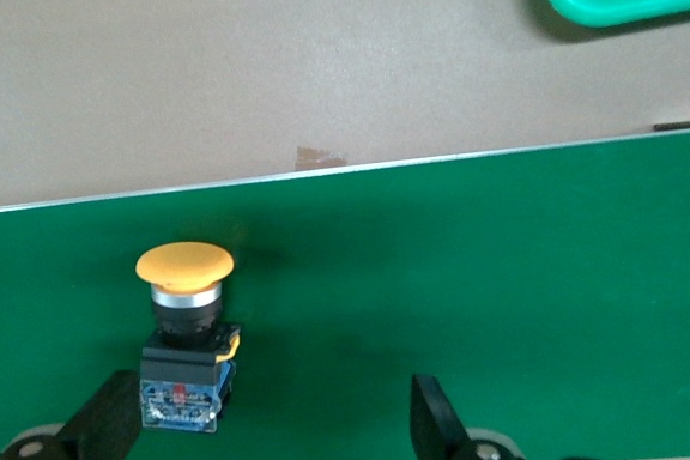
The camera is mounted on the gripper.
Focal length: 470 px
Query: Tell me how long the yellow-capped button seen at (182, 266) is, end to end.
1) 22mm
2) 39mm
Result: 2) 39mm
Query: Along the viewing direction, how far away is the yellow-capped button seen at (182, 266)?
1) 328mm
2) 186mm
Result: 2) 186mm
